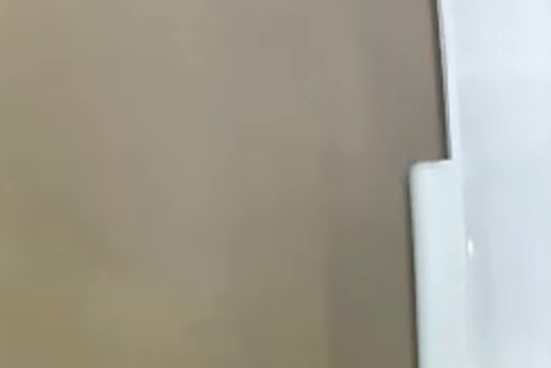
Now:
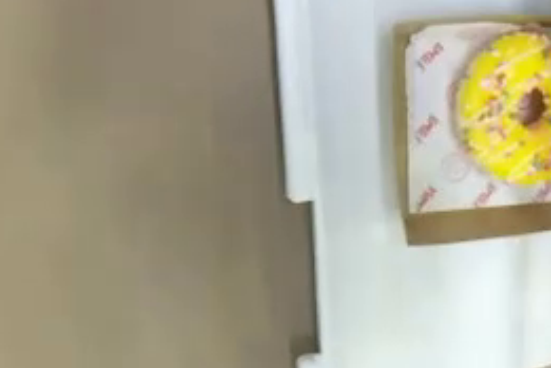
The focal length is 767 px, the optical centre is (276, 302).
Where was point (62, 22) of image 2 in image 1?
out of view
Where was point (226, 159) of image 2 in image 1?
out of view
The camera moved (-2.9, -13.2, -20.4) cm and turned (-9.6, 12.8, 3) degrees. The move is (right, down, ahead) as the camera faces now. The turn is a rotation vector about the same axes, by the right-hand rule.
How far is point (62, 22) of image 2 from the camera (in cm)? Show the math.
Same point in image 1: out of view, so can't triangulate
Depth ≈ 39.9 cm
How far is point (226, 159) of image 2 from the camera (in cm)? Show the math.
Same point in image 1: out of view, so can't triangulate
Depth ≈ 44.4 cm
